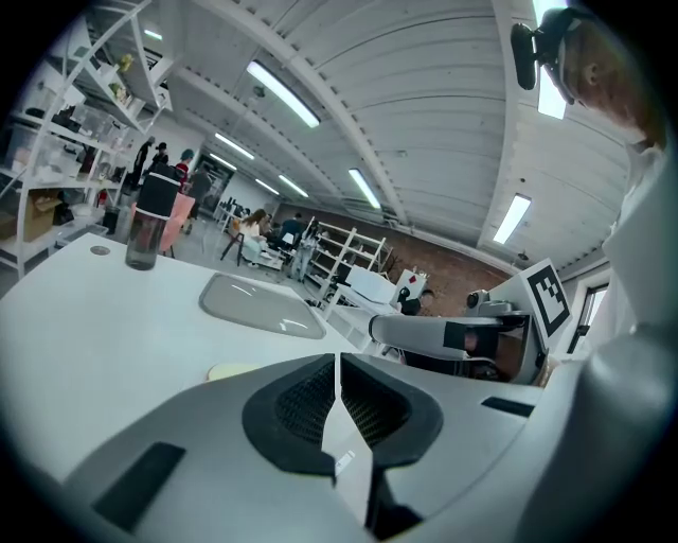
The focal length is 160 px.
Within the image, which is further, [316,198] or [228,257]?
[316,198]

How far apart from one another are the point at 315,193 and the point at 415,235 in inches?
146.20

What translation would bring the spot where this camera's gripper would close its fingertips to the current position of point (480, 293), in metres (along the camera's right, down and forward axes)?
(0.150, -0.031, 0.033)

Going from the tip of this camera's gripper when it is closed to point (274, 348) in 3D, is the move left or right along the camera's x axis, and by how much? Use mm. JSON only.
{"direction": "left", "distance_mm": 147}

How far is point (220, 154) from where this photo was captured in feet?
13.51

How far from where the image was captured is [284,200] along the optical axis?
19.983ft

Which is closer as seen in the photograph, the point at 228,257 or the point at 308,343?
the point at 308,343

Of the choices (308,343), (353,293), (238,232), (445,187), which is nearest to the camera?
(308,343)

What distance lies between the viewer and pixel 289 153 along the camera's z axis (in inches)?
129.24

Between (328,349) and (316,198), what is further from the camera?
(316,198)

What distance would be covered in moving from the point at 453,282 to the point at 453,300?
415 mm

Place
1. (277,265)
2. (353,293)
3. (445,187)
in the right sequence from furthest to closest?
(277,265), (445,187), (353,293)

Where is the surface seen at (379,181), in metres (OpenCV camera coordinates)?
(0.821, -1.781, 2.823)

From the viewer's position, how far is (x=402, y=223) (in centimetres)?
410.1

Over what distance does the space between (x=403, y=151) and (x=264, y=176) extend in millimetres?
5171

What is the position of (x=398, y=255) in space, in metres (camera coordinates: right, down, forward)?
(1.627, -0.485, 4.091)

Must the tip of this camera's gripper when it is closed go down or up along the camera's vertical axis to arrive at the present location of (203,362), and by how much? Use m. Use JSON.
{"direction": "down", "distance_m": 0.087}

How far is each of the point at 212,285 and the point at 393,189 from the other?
363.6cm

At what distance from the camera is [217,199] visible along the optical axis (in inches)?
186.95

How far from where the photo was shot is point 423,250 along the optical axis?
12.410ft

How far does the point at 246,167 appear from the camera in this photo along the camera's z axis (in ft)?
15.41

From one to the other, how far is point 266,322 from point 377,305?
1.33 m

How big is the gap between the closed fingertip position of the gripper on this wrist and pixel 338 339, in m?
0.44

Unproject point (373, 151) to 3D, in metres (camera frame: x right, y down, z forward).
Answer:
(0.608, -2.077, 2.306)

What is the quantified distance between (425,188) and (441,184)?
0.37m

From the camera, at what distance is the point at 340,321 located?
8.873 ft

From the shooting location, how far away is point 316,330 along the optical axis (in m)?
0.49
